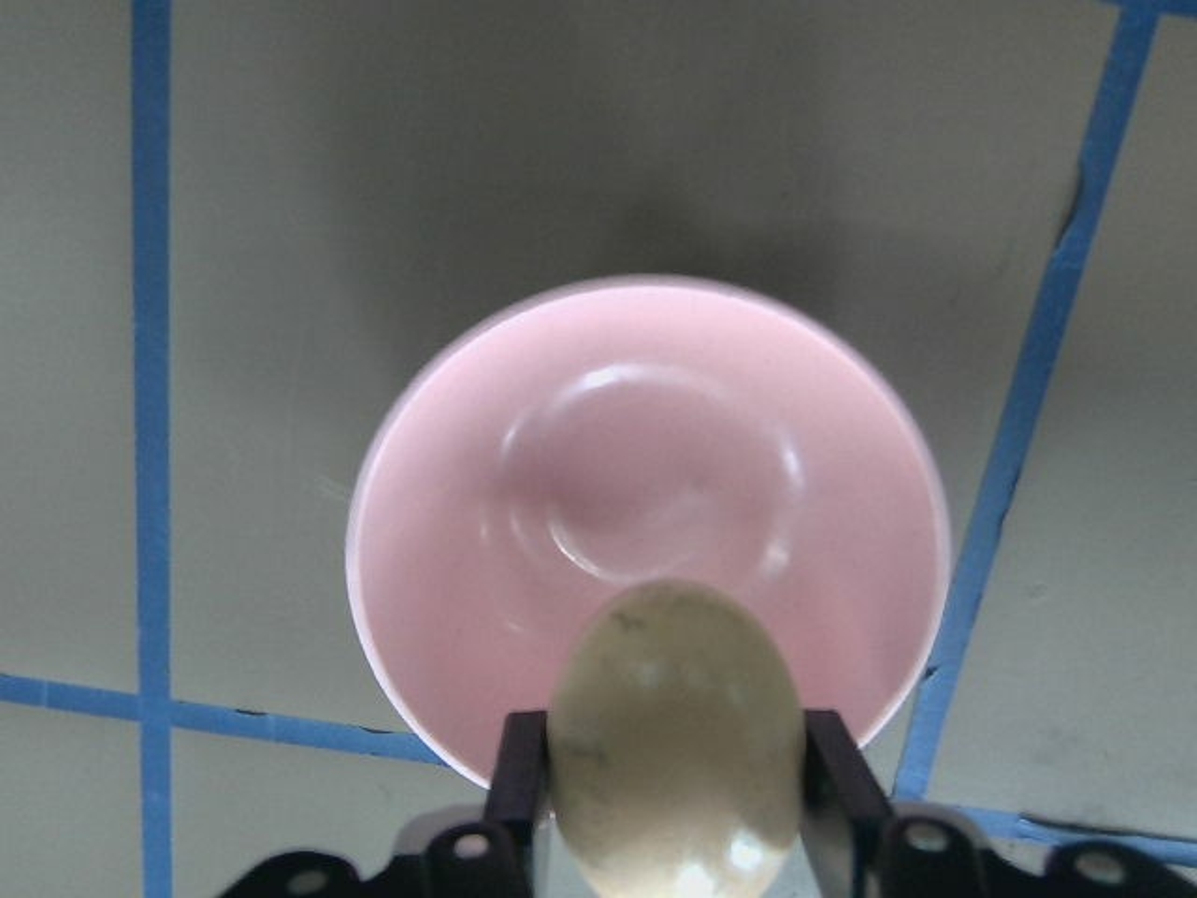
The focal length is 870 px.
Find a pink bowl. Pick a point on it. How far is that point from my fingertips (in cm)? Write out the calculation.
Where the fingertips would meet: pixel (670, 762), depth ≈ 16.0 cm
Pink bowl: pixel (621, 431), depth ≈ 23.0 cm
Ahead = object depth - fingertip depth = 23.0 - 16.0 = 7.0 cm
Right of the fingertips ≈ -0.8 cm
Down from the fingertips ≈ -6.3 cm
Total distance = √(ahead² + right² + down²) = √(7.0² + (-0.8)² + (-6.3)²) = 9.5 cm
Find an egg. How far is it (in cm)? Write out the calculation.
Pixel: (676, 711)
Opposite edges: (548, 738), (803, 738)
Span in the image = 803 - 548 = 255 px
Actual span ≈ 4.1 cm
Depth = focal length × actual span / span in the image = 870 × 4.1 / 255 = 14.0 cm
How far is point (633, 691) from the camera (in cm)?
13.6
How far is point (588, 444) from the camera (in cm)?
23.1
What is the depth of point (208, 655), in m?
0.261
